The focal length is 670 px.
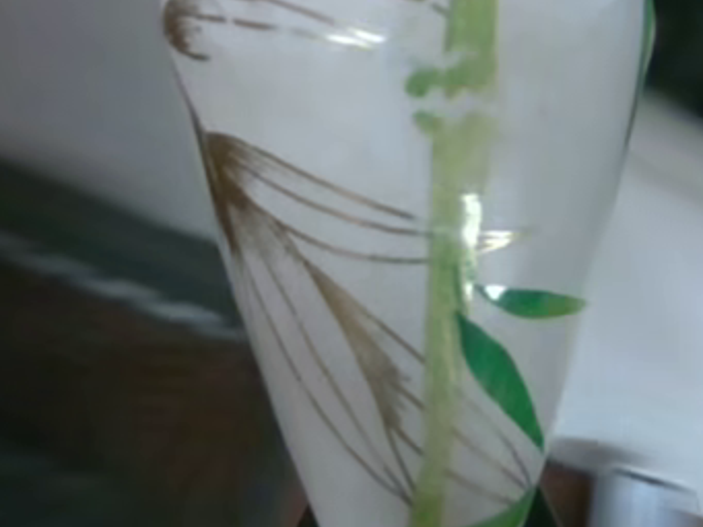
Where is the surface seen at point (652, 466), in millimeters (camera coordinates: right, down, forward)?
(318, 215, 682)

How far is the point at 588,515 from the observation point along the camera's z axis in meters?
0.671

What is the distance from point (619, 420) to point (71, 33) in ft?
1.876

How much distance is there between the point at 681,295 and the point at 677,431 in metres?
0.193

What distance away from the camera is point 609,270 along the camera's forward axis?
513 millimetres

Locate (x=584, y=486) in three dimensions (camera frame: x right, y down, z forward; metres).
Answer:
(0.246, 0.236, 0.691)

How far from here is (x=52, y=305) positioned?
1.559ft

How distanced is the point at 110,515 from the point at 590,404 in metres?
0.422

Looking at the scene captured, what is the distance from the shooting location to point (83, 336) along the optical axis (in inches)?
18.49

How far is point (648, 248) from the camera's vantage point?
48.9 centimetres

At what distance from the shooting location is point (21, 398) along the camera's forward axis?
19.54 inches

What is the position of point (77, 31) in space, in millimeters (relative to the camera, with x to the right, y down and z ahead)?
(-174, -149, 444)

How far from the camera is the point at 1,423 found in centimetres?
51.7

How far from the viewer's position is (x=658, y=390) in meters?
0.598

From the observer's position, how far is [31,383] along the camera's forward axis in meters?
0.485
